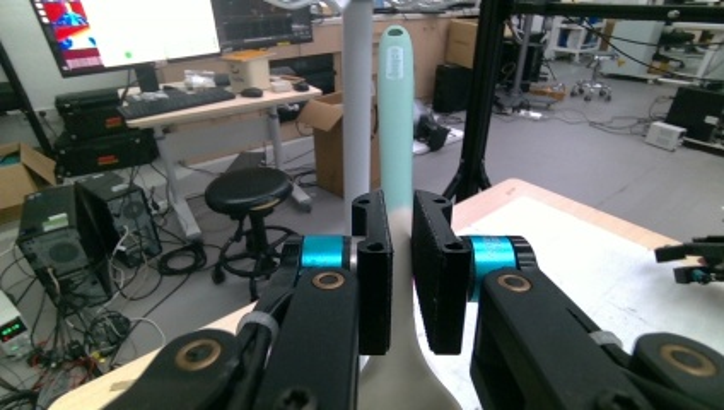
(1) Need to know how much deeper the spot at 559,134 is than the spot at 14,229. I need it in feet. Roughly is fine.
Solution: 4
(2) Now determine: the spot at 571,105 or the spot at 75,325, which is farther from the camera?
Solution: spot at 571,105
(3) Give me the difference in range between the spot at 671,207 and the spot at 67,262, the first being farther. I need it in feet. Roughly is fine.
Solution: 2
(4) distance from camera to the spot at 470,48 in feet? Roughly is fine.
Solution: 11
(5) So how far is the spot at 67,262 from the spot at 14,229 in feet? Roughly is fine.
Solution: 3
